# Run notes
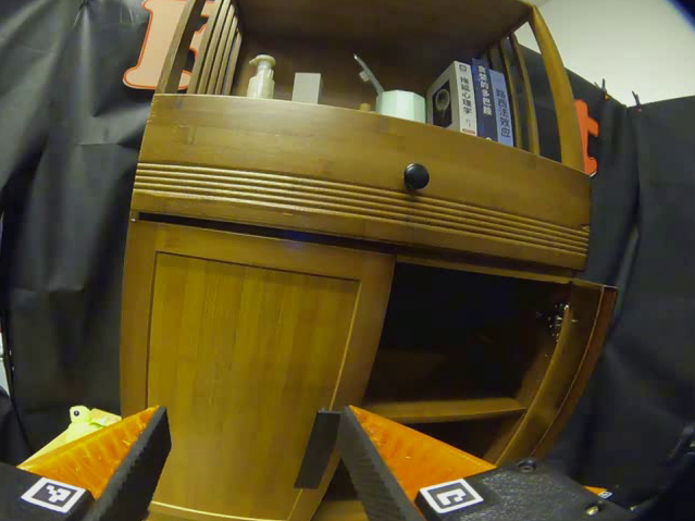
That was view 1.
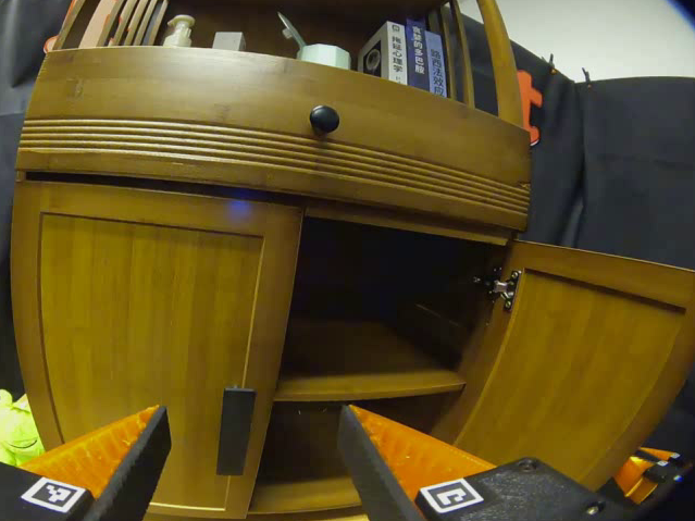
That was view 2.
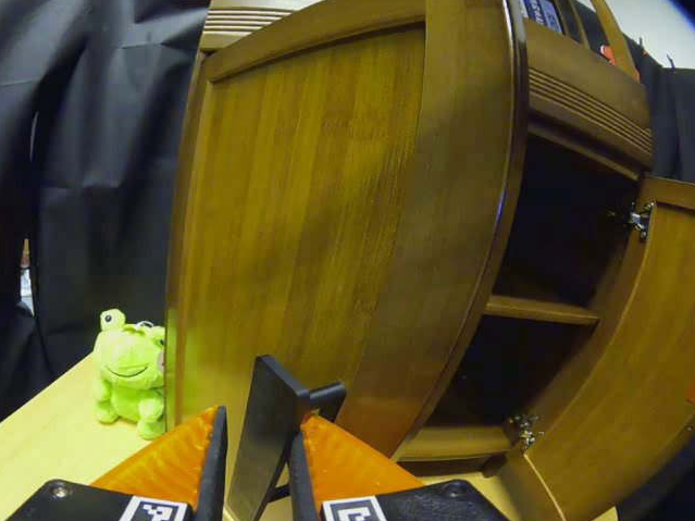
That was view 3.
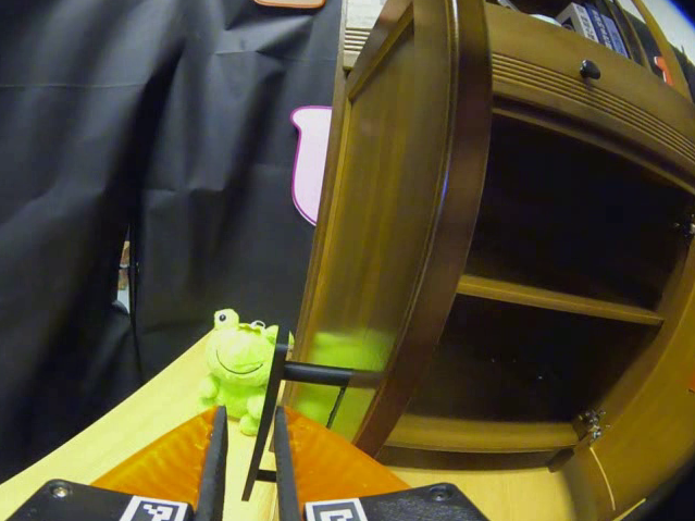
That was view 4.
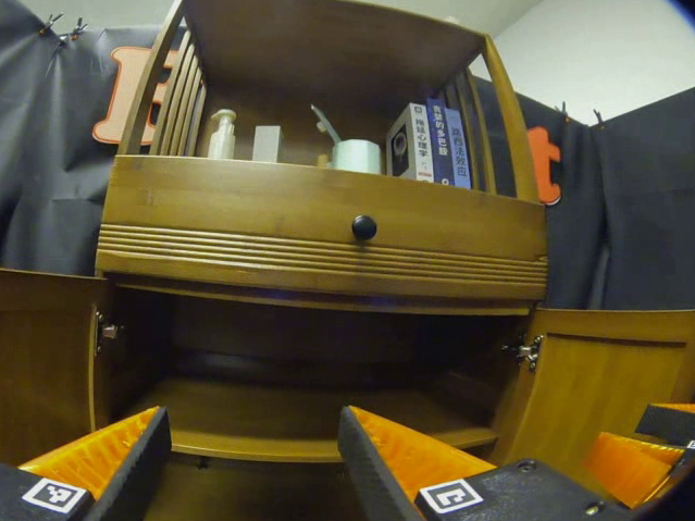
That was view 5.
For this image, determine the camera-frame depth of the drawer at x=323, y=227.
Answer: about 33.6 centimeters
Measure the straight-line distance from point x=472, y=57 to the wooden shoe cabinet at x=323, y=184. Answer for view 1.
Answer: about 64.5 centimeters
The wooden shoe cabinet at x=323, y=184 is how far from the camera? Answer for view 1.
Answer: about 33.1 centimeters
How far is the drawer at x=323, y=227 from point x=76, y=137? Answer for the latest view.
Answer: about 77.5 centimeters
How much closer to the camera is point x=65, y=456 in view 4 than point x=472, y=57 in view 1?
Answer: 36.9 centimeters
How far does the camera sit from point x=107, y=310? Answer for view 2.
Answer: about 25.2 centimeters
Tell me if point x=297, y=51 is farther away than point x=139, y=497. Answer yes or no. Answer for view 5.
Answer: yes
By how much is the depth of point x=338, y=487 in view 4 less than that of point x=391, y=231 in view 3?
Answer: 4.1 centimeters
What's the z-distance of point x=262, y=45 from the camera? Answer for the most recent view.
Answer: about 54.7 centimeters
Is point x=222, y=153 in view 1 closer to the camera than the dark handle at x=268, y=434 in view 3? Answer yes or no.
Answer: no
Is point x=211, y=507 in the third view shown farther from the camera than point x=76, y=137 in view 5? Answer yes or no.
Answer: no
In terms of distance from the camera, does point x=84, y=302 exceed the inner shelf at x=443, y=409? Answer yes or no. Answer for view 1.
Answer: yes
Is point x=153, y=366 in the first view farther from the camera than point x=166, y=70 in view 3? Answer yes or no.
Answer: no
